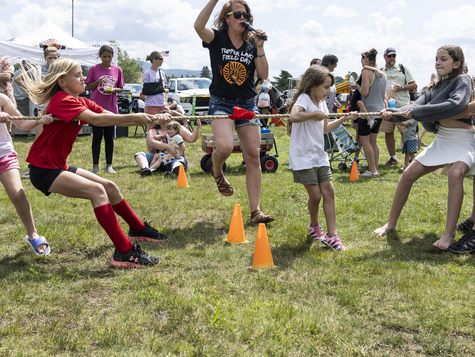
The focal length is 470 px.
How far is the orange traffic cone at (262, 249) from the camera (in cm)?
391.0
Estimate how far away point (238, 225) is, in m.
4.633
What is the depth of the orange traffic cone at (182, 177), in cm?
745.3
